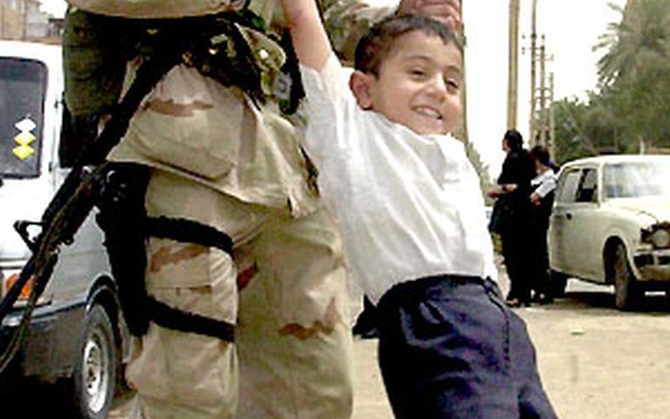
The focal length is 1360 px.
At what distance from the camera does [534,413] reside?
2495mm

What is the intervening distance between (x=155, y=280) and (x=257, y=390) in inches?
16.9

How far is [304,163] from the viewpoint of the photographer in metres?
2.66

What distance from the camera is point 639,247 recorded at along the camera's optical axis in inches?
471

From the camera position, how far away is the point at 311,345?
8.94ft

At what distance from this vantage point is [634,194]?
43.0ft

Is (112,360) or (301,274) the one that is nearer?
(301,274)

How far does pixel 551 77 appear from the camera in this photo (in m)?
77.1

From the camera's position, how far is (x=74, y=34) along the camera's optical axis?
2.59 m

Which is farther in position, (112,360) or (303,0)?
(112,360)

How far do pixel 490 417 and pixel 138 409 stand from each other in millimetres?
655

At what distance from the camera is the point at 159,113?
2.48 m

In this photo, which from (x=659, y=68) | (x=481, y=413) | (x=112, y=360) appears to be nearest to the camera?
(x=481, y=413)

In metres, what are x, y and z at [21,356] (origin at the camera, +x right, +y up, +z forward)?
(-1.21, -0.57, 5.27)

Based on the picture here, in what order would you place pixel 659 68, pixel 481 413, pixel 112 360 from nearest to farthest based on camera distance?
pixel 481 413 → pixel 112 360 → pixel 659 68

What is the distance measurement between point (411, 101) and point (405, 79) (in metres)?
0.04

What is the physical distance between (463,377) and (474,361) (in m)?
0.04

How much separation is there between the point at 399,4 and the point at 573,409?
12.5 ft

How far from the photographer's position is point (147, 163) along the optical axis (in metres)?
2.46

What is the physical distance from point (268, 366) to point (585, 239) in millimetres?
10840

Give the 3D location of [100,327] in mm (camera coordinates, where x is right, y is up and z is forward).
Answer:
(-1045, -525, 6079)

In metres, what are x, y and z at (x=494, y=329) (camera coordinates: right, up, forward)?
(0.30, -0.22, 2.53)

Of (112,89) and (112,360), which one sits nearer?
(112,89)
